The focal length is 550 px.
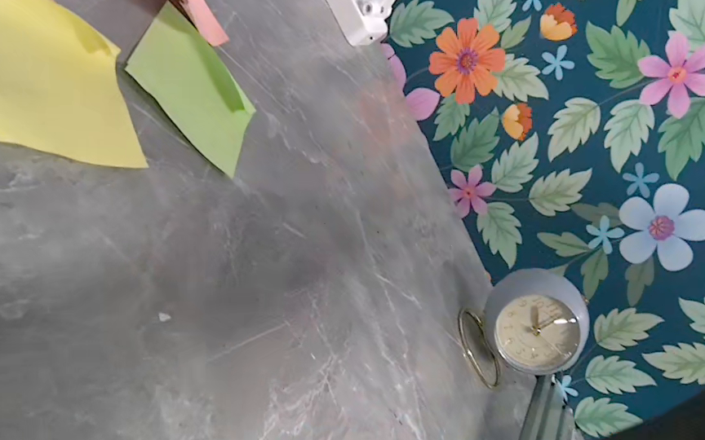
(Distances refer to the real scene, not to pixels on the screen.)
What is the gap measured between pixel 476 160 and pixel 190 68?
1.441ft

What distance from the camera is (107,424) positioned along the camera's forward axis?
0.189 metres

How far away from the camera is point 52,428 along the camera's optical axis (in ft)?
0.567

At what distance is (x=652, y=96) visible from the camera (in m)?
0.594

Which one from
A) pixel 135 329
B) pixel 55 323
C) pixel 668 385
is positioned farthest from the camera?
pixel 668 385

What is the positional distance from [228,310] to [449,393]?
0.750ft

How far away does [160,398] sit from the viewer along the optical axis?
0.689 ft

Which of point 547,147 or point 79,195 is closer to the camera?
point 79,195

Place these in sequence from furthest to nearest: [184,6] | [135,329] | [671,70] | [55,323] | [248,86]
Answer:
[671,70] > [248,86] > [184,6] > [135,329] > [55,323]

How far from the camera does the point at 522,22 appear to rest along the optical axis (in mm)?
635

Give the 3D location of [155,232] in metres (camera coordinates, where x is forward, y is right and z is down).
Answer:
(0.245, -0.089, 0.006)

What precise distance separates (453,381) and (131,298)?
0.293 metres

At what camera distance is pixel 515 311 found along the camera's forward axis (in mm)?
480

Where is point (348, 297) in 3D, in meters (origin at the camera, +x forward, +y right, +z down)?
(0.356, -0.004, 0.048)

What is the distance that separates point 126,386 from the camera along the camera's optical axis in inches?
7.91

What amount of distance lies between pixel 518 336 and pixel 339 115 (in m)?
0.240

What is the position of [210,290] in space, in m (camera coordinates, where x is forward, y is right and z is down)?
(0.258, -0.068, 0.032)

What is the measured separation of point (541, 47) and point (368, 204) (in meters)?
0.323

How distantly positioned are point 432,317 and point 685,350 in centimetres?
35.6

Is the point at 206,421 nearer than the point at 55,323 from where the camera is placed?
No

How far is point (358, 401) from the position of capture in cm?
31.9

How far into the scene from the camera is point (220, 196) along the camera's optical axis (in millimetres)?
293
